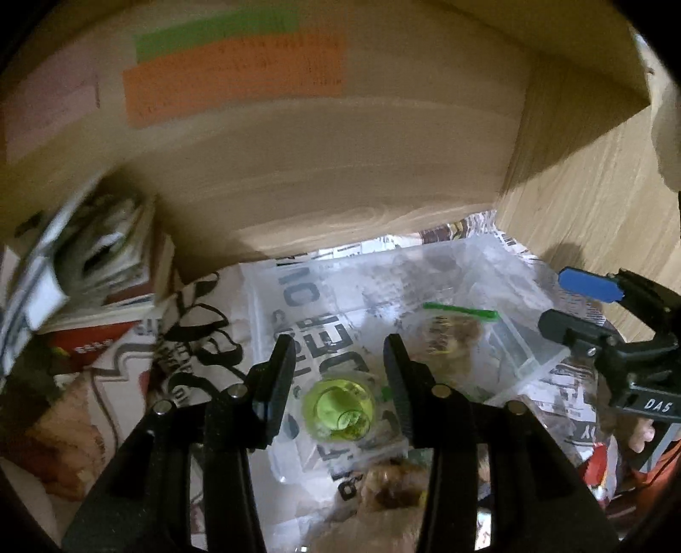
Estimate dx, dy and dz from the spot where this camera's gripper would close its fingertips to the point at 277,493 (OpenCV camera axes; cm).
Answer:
(-4.7, 12.9, 0.8)

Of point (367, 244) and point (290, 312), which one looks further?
point (367, 244)

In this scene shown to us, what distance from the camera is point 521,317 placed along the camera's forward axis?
0.268m

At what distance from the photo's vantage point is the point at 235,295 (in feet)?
0.866

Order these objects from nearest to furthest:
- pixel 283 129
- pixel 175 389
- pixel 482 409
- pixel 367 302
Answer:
pixel 482 409, pixel 175 389, pixel 283 129, pixel 367 302

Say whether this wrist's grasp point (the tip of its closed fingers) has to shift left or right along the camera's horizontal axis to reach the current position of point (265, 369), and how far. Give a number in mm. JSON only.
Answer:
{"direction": "left", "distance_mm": 27}

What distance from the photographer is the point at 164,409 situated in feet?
0.199

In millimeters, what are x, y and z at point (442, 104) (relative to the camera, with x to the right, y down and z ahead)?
(125, -207, 251)

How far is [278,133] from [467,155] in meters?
0.267

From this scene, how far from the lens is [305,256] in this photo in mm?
320

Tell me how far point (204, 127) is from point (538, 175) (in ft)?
1.502

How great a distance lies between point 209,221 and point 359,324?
0.628 feet

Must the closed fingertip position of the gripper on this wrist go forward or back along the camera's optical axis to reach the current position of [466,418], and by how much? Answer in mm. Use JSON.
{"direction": "back", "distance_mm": 71}

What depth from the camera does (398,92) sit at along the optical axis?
8.95 inches

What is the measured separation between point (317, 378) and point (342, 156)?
224 mm

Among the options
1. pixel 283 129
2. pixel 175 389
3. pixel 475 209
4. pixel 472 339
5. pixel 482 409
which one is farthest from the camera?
pixel 475 209

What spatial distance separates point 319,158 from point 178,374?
0.254 m

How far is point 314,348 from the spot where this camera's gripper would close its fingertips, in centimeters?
11.5

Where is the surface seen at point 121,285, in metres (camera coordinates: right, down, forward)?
(-0.160, 0.008, 0.141)

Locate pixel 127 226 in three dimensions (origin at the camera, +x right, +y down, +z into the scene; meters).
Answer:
(-0.154, -0.034, 0.141)

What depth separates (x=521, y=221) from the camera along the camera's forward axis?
37.1 cm

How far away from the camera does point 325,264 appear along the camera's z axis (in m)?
0.328

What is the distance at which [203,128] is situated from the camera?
184 millimetres

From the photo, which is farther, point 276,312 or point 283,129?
point 276,312

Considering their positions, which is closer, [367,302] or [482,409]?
[482,409]

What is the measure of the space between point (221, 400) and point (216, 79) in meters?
0.235

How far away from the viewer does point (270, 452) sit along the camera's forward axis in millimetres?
164
